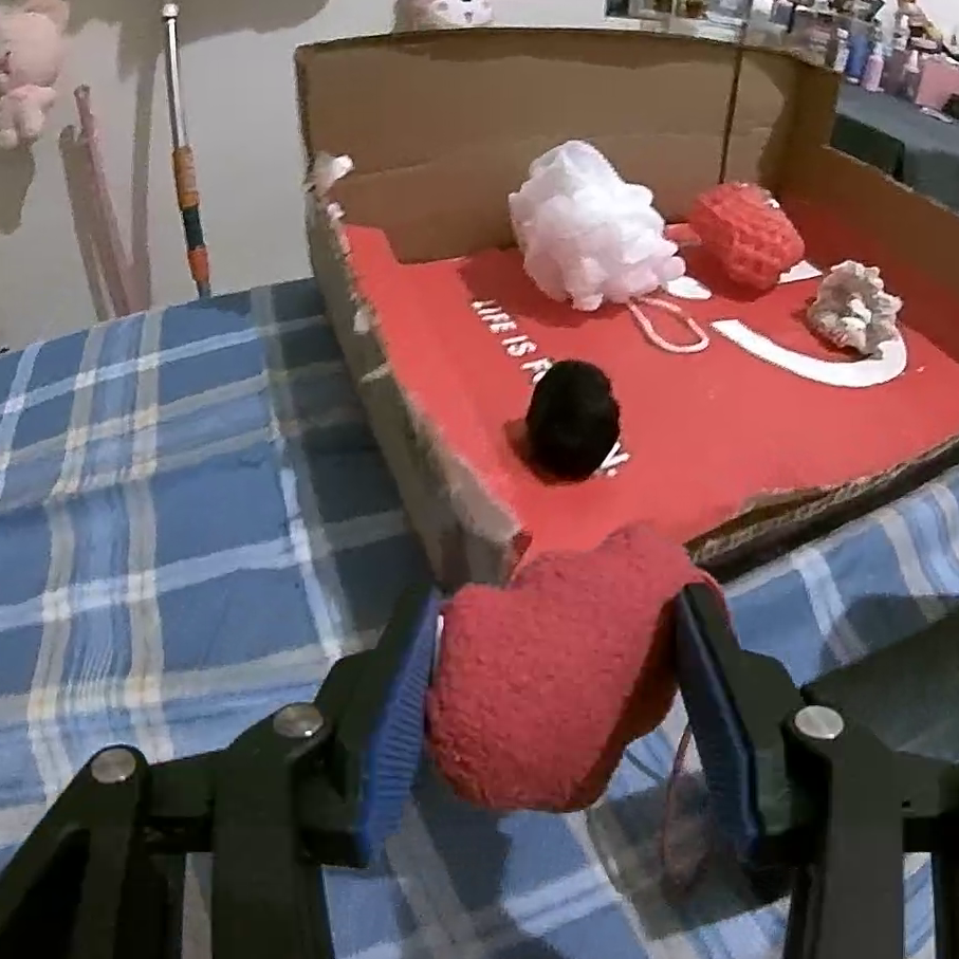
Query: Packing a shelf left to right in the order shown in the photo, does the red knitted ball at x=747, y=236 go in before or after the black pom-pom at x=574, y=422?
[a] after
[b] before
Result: a
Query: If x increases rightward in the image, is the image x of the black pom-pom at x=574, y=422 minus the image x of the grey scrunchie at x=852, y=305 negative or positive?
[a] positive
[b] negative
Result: b
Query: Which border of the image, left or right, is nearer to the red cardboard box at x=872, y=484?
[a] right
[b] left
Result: a
